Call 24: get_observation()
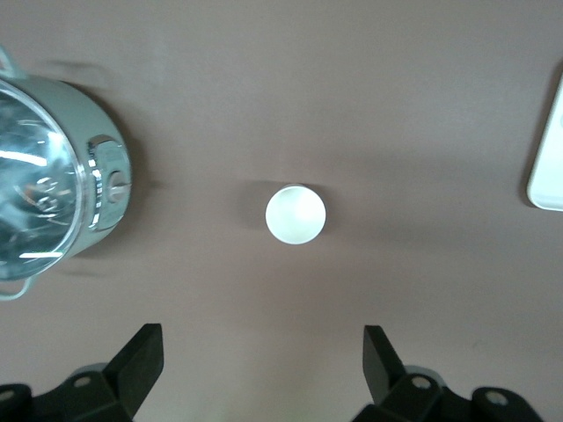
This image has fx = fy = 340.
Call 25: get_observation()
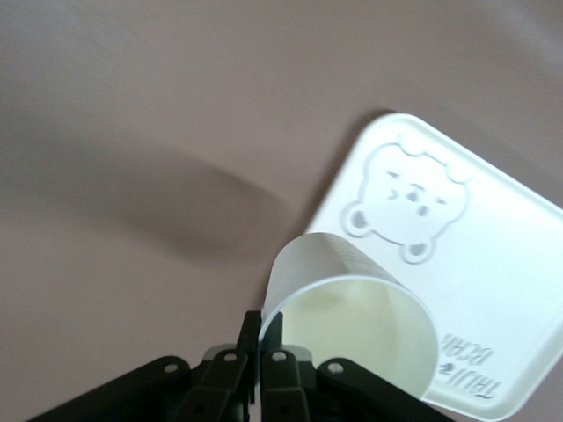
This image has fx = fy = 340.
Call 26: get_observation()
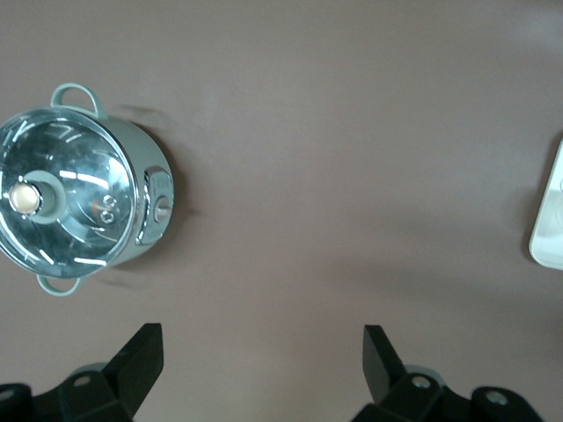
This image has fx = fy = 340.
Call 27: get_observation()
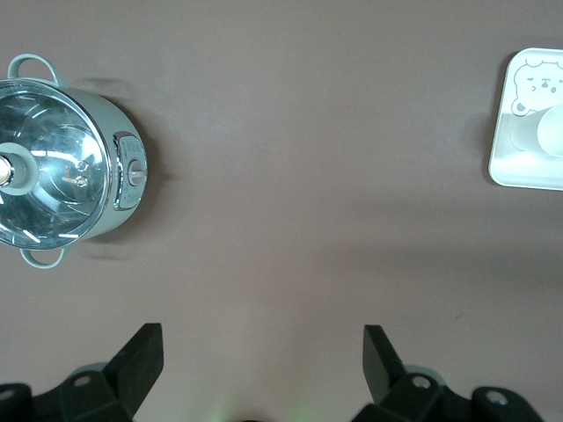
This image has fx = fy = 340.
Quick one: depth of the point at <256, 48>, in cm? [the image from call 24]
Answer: 46.6 cm.
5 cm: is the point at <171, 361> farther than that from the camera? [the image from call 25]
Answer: Yes.
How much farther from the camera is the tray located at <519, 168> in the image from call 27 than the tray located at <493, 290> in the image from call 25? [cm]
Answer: 25.7 cm.
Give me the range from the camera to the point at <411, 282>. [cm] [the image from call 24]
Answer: 55.5 cm.
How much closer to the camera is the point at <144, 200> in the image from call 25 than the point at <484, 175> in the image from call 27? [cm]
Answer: 33.6 cm.
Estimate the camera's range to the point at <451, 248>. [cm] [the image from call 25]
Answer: 29.9 cm.
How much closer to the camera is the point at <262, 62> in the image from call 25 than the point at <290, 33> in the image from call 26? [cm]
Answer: 30.9 cm.
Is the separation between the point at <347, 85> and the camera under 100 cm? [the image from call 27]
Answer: Yes.
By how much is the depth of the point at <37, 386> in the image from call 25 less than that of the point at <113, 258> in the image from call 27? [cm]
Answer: 36.2 cm.
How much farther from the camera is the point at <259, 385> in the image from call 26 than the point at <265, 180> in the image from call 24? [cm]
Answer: 11.3 cm.
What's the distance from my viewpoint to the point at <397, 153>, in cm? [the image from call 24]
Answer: 50.2 cm.
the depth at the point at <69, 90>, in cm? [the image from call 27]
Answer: 48.7 cm.
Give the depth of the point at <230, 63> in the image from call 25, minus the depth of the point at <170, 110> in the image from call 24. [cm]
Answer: -25.4 cm.
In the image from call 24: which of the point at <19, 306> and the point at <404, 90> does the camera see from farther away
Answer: The point at <19, 306>.
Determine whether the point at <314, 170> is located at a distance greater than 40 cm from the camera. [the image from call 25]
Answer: No.
